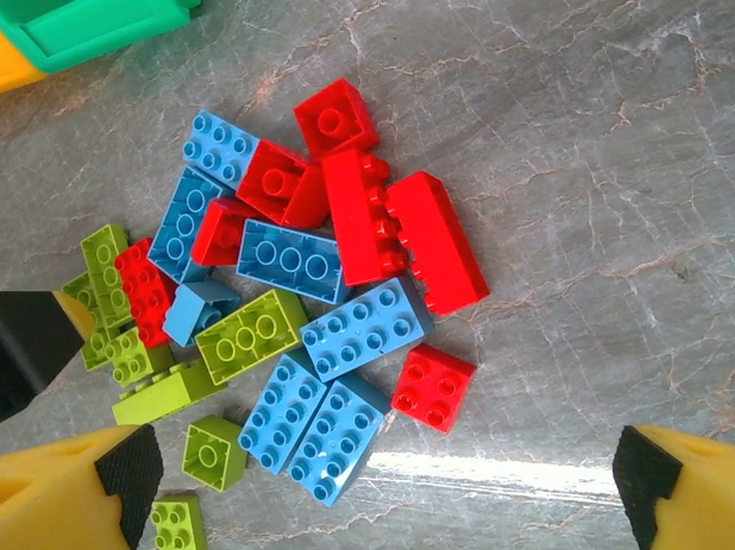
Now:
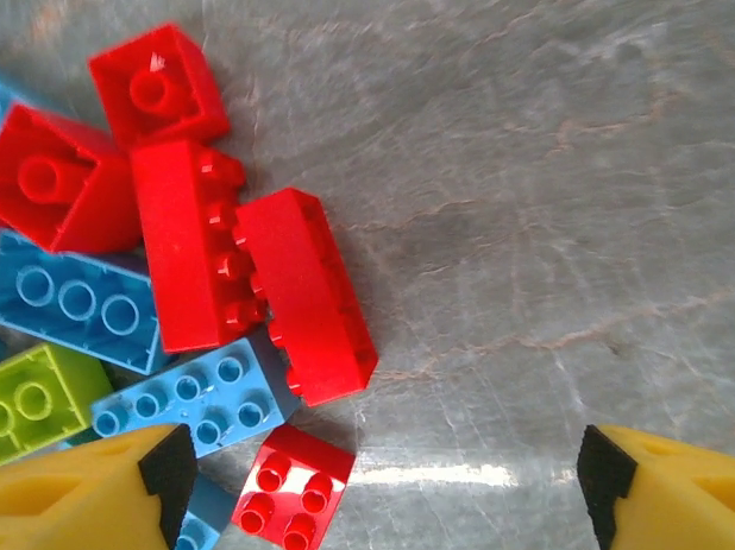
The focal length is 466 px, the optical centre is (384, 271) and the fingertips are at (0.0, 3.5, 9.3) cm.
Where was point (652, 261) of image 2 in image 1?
[708, 201]
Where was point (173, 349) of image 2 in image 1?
[352, 283]
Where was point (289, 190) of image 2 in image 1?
[421, 173]
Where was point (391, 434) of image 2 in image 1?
[503, 349]
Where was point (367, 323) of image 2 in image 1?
[480, 266]
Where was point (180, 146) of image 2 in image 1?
[351, 153]
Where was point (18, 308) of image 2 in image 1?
[256, 267]
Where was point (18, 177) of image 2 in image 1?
[262, 183]
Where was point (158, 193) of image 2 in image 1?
[339, 183]
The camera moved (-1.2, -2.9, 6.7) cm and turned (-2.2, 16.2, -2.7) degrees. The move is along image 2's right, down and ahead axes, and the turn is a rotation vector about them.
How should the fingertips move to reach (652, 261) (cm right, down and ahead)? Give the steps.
Match in image 1: (708, 201)
Lens distortion: small
With the camera's turn undone = (708, 201) rotated by (2.2, -16.2, 2.7) degrees = (545, 204)
Disparity in x = 545 - 652 = -107 px
Pixels from centre = 545 - 384 = 161 px
Depth = (focal length * move right - pixels from centre * move ahead) / disparity = (466 * (-1.2) - 161 * 6.7) / (-107) = (-559.2 - 1078.7) / (-107) = -1637.9 / (-107) = 15.3 cm
Right of the camera = (x - centre x) * depth / focal length = (652 - 384) * 15.3 / 466 = 8.8 cm
Down from the camera = (y - centre y) * depth / focal length = (261 - 271) * 15.3 / 466 = -0.3 cm
From the fingertips = (right, down, depth) - fingertips = (8.8, -0.3, 15.3) - (0.0, 3.5, 9.3) = (8.8, -3.8, 6.0) cm
Between the fingers? no
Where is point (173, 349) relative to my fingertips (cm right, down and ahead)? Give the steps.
Match in image 1: (352, 283)
Lens distortion: small
With the camera's turn undone = (352, 283) rotated by (2.2, -16.2, 2.7) degrees = (213, 260)
Disparity in y = 260 - 349 = -89 px
Pixels from centre = 260 - 271 = -11 px
Depth = (focal length * move down - pixels from centre * move ahead) / disparity = (466 * (-2.9) - (-11) * 6.7) / (-89) = (-1351.4 - (-73.7)) / (-89) = -1277.7 / (-89) = 14.4 cm
Right of the camera = (x - centre x) * depth / focal length = (173 - 384) * 14.4 / 466 = -6.5 cm
Down from the camera = (y - centre y) * depth / focal length = (349 - 271) * 14.4 / 466 = 2.4 cm
From the fingertips = (right, down, depth) - fingertips = (-6.5, 2.4, 14.4) - (0.0, 3.5, 9.3) = (-6.5, -1.1, 5.1) cm
Between the fingers? no
